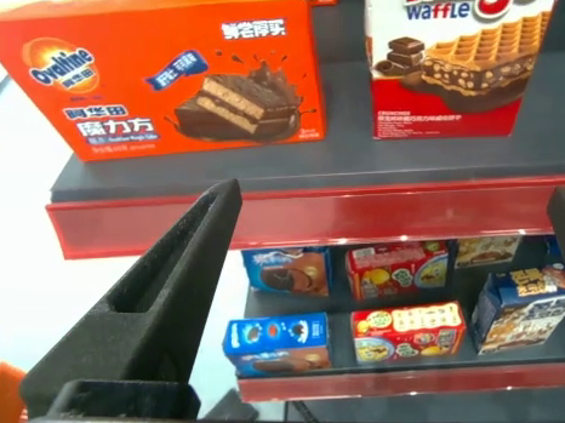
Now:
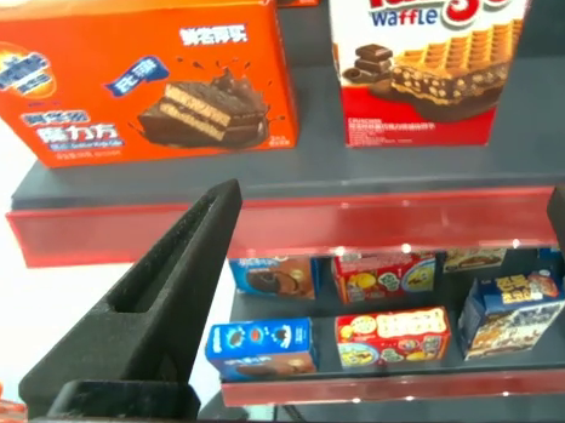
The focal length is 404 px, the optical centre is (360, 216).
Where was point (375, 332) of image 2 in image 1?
[391, 326]
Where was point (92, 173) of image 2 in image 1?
[127, 166]
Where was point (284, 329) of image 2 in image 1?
[301, 324]
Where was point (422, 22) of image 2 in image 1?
[454, 15]
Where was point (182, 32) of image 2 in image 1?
[223, 26]
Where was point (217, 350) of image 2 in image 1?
[235, 346]
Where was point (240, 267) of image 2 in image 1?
[255, 264]
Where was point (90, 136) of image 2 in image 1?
[127, 129]
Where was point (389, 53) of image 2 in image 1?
[421, 46]
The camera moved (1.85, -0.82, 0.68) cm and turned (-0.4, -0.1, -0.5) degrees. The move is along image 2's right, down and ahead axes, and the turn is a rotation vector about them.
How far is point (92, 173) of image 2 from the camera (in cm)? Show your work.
Match in image 1: (127, 166)
Lens distortion: small
Without the rotation = (127, 166) rotated by (0.4, 0.1, 0.5) degrees = (128, 161)
Parallax in x = 128 - 92 = 36 px
Pixels from centre = 128 - 360 = -232 px
Depth = (focal length * move right - pixels from centre * move ahead) / parallax = (404 * 1.85 - (-232) * 0.68) / 36 = (747.4 - (-157.76)) / 36 = 905.16 / 36 = 25.1 cm
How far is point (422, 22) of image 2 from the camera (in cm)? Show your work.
Match in image 1: (454, 15)
Lens distortion: small
Without the rotation = (454, 15) rotated by (0.4, 0.1, 0.5) degrees = (457, 12)
Parallax in x = 457 - 422 = 35 px
Pixels from centre = 457 - 360 = 97 px
Depth = (focal length * move right - pixels from centre * move ahead) / parallax = (404 * 1.85 - 97 * 0.68) / 35 = (747.4 - 65.96) / 35 = 681.44 / 35 = 19.5 cm
